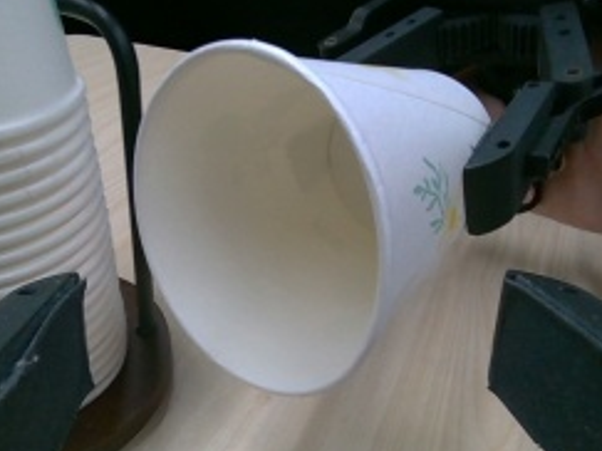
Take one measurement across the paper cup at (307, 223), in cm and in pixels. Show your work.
Physical size: about 7.2 cm
Edges: (136, 194), (441, 247)
Size in pixels = sqrt((441 - 136)^2 + (247 - 194)^2) = 310 px
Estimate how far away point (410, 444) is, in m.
0.188
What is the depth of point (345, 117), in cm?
8.8
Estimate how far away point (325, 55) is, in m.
0.200
